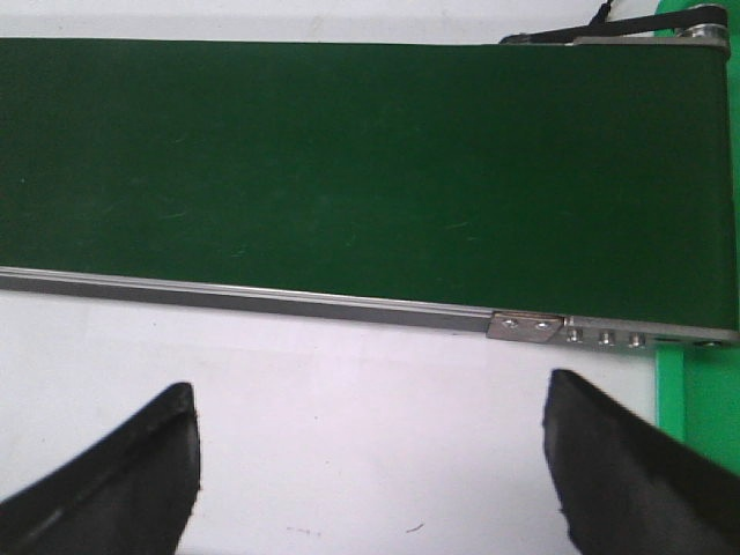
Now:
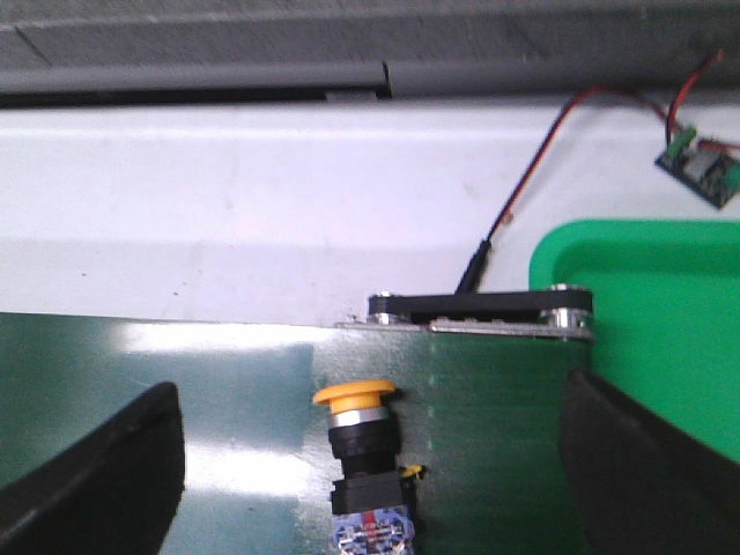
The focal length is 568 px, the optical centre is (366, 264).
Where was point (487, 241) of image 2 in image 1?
[608, 4]
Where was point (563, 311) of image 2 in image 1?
[700, 27]
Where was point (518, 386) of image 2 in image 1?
[657, 89]
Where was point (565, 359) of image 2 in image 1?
[702, 64]
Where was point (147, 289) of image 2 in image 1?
hidden
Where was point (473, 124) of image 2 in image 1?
out of view
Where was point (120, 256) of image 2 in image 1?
[243, 28]
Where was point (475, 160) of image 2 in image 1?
out of view
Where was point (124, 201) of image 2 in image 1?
out of view
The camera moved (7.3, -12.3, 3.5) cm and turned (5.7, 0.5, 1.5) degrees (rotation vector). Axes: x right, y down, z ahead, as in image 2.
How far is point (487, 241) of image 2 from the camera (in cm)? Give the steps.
In image 1: (608, 4)
Lens distortion: small
With the camera's turn undone = (608, 4) rotated by (-5.7, -0.5, -1.5) degrees = (587, 65)
Shift in y = 65 - 241 = -176 px
Pixels from centre = 65 - 264 = -199 px
Depth = (focal length · move down - pixels from centre · move ahead) / shift = (568 · (-12.3) - (-199) · 3.5) / (-176) = (-6986.4 - (-696.5)) / (-176) = -6289.9 / (-176) = 35.7 cm
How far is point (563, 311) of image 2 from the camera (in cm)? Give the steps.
In image 1: (700, 27)
Lens distortion: small
With the camera's turn undone = (700, 27) rotated by (-5.7, -0.5, -1.5) degrees = (676, 84)
Shift in y = 84 - 311 = -227 px
Pixels from centre = 84 - 264 = -180 px
Depth = (focal length · move down - pixels from centre · move ahead) / shift = (568 · (-12.3) - (-180) · 3.5) / (-227) = (-6986.4 - (-630)) / (-227) = -6356.4 / (-227) = 28.0 cm
